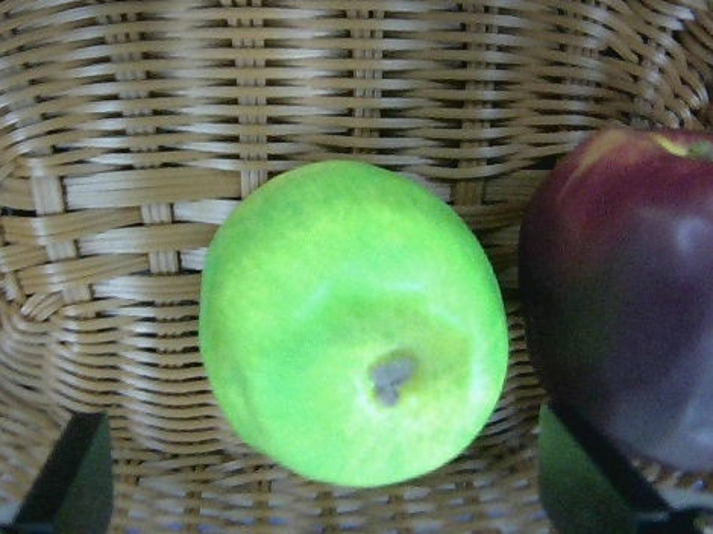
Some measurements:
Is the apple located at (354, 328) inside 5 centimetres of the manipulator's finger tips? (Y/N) Y
